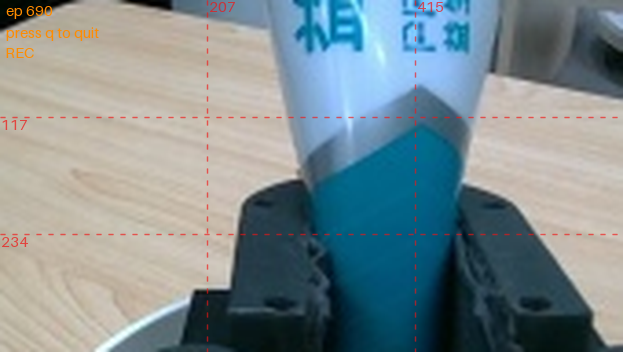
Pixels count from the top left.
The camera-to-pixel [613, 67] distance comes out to 197 cm.
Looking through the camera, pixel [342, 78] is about 9 cm away.
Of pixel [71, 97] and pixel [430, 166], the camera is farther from pixel [71, 97].
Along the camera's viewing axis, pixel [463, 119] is 9 cm out.
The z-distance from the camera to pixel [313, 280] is 8 cm.
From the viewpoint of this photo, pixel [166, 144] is 36 cm away.
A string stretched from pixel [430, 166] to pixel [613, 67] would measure 204 cm.
